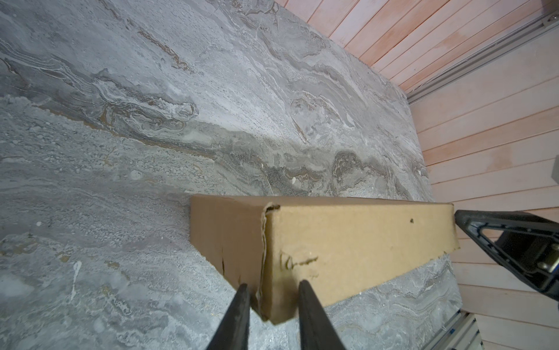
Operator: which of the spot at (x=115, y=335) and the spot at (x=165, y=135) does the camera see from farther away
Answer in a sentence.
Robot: Comparing the spot at (x=165, y=135) and the spot at (x=115, y=335), the more distant object is the spot at (x=165, y=135).
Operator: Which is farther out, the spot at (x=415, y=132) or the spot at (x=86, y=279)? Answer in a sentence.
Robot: Between the spot at (x=86, y=279) and the spot at (x=415, y=132), the one that lies farther from the camera is the spot at (x=415, y=132).
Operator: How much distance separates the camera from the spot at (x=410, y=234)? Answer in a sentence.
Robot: The range from the camera to the spot at (x=410, y=234) is 17 centimeters.
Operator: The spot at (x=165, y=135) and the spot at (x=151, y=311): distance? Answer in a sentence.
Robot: Taking depth into account, the spot at (x=165, y=135) and the spot at (x=151, y=311) are 17 centimeters apart.
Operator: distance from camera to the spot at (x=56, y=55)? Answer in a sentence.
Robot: The spot at (x=56, y=55) appears at a camera distance of 19 centimeters.
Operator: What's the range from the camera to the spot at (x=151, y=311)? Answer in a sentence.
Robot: The spot at (x=151, y=311) appears at a camera distance of 19 centimeters.
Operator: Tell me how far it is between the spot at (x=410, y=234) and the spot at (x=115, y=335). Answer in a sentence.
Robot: distance from the spot at (x=410, y=234) to the spot at (x=115, y=335) is roughly 27 centimeters
